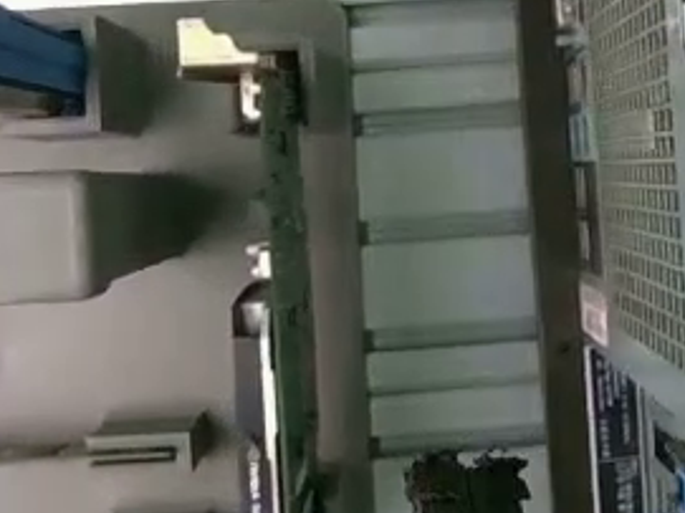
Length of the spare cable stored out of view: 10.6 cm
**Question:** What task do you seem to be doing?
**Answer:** It looks like work on some hardware or electronic equipment, but the exact task isn't clear.

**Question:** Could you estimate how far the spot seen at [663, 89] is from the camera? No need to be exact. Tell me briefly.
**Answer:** It's 223 millimeters away.

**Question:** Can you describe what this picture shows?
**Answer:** It shows a close, sideways-looking view of grey panels and blocky parts, with a long dark green strip edged by bright metal, a row of pale ribbed panels, a perforated metal grille on the right and a ragged dark shape at the bottom.

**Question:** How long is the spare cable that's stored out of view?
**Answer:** 10.6 cm

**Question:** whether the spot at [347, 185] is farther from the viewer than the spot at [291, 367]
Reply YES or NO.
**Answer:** YES

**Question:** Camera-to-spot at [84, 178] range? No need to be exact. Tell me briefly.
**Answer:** The depth is 224 millimeters.

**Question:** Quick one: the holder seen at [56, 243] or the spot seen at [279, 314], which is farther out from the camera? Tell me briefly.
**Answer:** The farther one is the spot seen at [279, 314].

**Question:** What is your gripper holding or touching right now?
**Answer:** Nothing that can be seen

